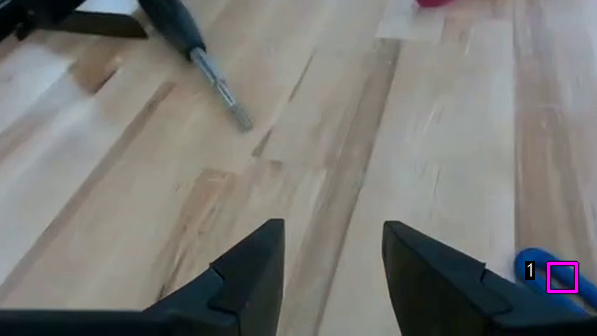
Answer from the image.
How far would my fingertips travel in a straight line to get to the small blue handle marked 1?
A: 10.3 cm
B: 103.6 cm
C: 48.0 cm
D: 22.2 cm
A
